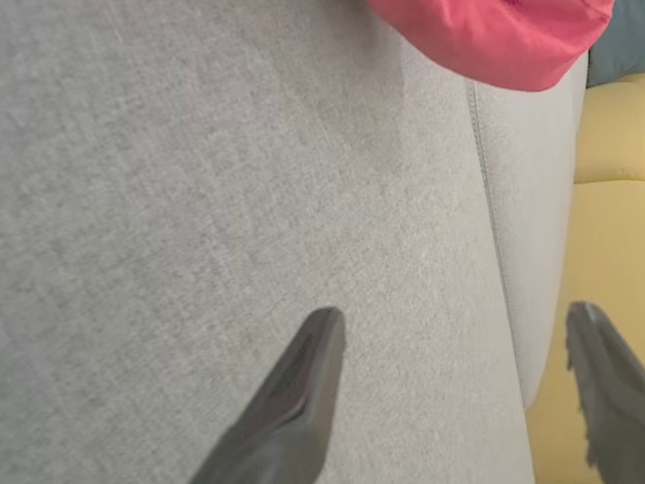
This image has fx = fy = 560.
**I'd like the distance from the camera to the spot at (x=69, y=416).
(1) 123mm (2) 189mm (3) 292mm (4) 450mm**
1

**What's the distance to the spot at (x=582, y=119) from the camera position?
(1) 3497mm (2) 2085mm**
2

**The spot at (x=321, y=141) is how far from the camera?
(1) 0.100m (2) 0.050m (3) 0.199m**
3

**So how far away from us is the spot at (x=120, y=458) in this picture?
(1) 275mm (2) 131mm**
2

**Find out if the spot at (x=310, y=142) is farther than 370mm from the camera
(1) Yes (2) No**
2

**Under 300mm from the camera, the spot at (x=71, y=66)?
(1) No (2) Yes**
2

